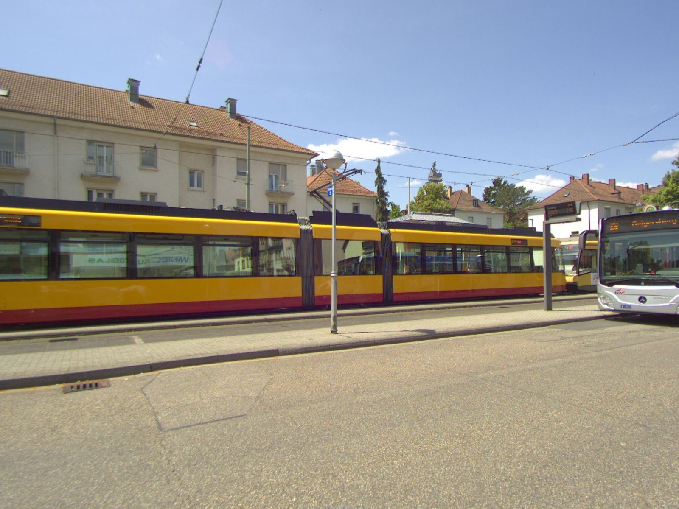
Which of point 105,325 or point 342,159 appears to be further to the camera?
point 105,325

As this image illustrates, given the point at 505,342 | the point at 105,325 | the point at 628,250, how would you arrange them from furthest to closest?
the point at 628,250, the point at 105,325, the point at 505,342

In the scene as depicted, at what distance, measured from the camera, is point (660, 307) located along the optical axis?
10898 millimetres

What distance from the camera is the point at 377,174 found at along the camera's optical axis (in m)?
50.9

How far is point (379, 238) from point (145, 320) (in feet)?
28.7

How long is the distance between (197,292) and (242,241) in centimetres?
370

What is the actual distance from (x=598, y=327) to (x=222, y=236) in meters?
11.7

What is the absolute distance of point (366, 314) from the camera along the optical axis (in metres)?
12.6

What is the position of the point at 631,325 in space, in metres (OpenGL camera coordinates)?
(7.09, -1.66, -10.29)

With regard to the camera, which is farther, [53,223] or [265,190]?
[265,190]

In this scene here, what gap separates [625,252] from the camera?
43.5 ft

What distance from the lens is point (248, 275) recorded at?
13076 mm

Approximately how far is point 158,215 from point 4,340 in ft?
15.5

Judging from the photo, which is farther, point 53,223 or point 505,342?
point 53,223

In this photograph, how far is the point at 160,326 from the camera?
10065 millimetres

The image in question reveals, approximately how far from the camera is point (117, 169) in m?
26.3

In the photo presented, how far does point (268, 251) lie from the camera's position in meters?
13.8

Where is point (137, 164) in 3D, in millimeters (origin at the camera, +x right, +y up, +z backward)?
(-13142, 5589, -26880)

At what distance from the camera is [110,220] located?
437 inches

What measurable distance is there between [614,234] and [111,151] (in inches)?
1061

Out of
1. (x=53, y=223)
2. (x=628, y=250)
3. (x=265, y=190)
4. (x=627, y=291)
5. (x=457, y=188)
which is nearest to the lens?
(x=53, y=223)

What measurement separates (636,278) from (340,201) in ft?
136

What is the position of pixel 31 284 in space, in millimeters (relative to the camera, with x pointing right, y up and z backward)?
(-7564, -714, -10087)
